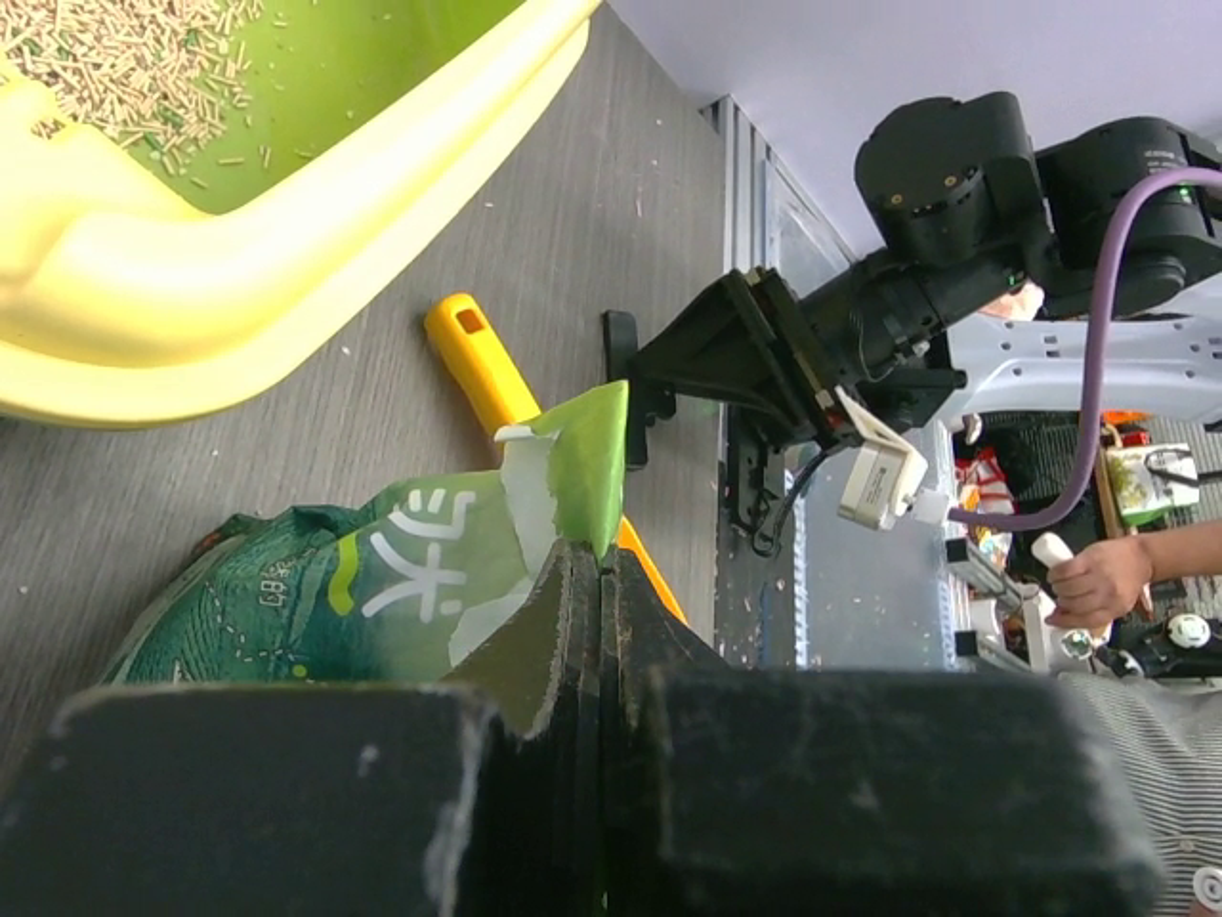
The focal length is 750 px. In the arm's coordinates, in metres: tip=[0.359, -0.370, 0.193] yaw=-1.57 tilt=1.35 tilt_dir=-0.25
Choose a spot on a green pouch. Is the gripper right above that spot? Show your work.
Green pouch: pixel (384, 591)
Spot straight below the gripper: (484, 579)
Offset right in the picture ≈ -0.013 m
Offset up in the picture ≈ -0.002 m
Picture right, in the arm's axes = (cos(yaw), sin(yaw)) = (cos(-1.57), sin(-1.57)) = (0.001, -1.000)
Picture up, in the arm's axes = (-sin(yaw), cos(yaw)) = (1.000, 0.001)
Move = offset right · picture right + offset up · picture up = -0.013 · (0.001, -1.000) + (-0.002) · (1.000, 0.001) = (-0.002, 0.013) m
Goal = tip + move = (0.359, -0.370) + (-0.002, 0.013) = (0.357, -0.357) m
Length of the move = √((-0.002)² + 0.013²) = 0.013 m
Lined up (within 0.02 m)? 0.013 < 0.02, so yes
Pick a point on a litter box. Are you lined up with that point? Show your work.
Litter box: pixel (163, 297)
Spot straight below the gripper: (484, 579)
Offset right in the picture ≈ -0.068 m
Offset up in the picture ≈ 0.056 m
Picture right, in the arm's axes = (cos(yaw), sin(yaw)) = (cos(-1.57), sin(-1.57)) = (0.001, -1.000)
Picture up, in the arm's axes = (-sin(yaw), cos(yaw)) = (1.000, 0.001)
Move = offset right · picture right + offset up · picture up = -0.068 · (0.001, -1.000) + 0.056 · (1.000, 0.001) = (0.056, 0.068) m
Goal = tip + move = (0.359, -0.370) + (0.056, 0.068) = (0.415, -0.302) m
Length of the move = √(0.056² + 0.068²) = 0.088 m
Lined up (within 0.02 m)? 0.088 ≥ 0.02, so no
